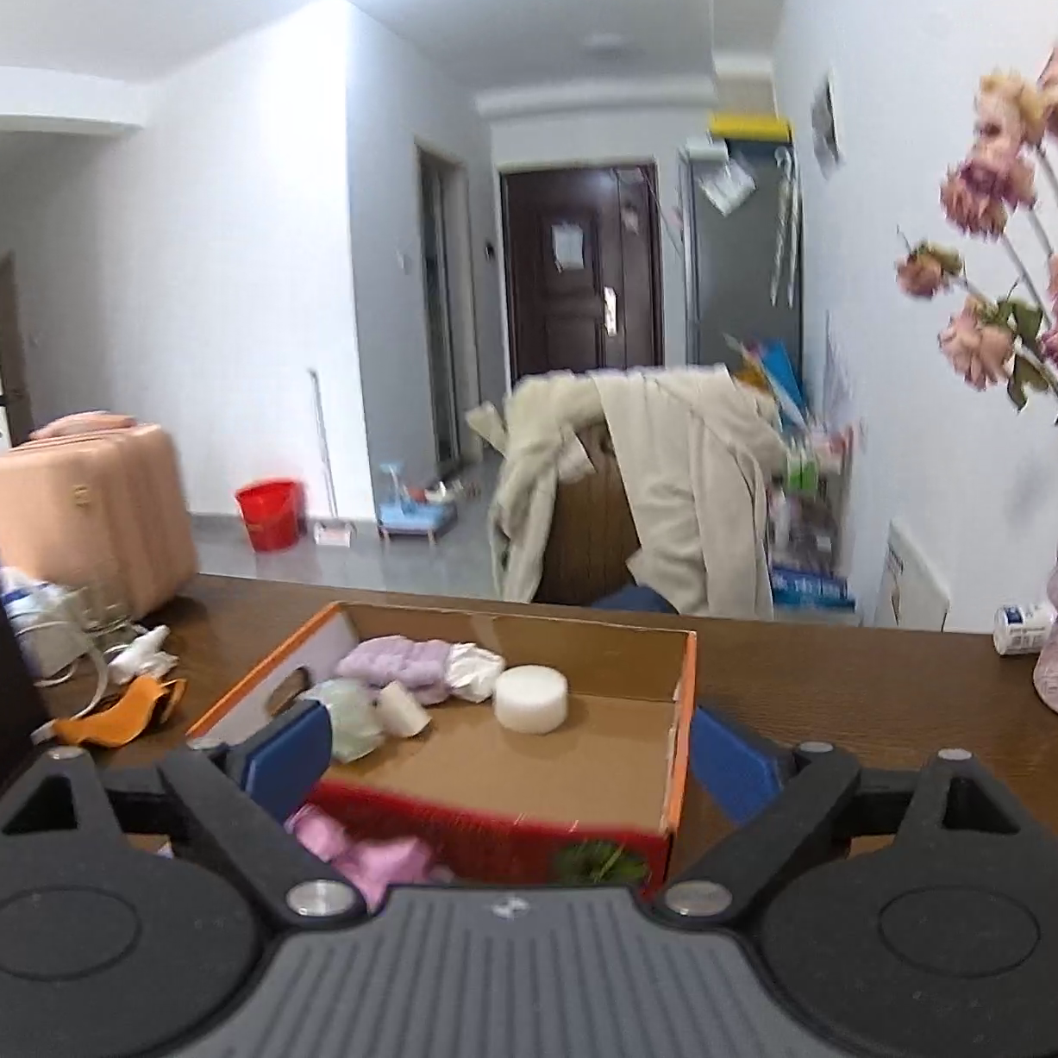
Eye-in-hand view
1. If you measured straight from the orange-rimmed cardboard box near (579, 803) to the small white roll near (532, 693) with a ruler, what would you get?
103 mm
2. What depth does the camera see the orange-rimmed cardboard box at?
408 mm
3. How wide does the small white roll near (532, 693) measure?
56 mm
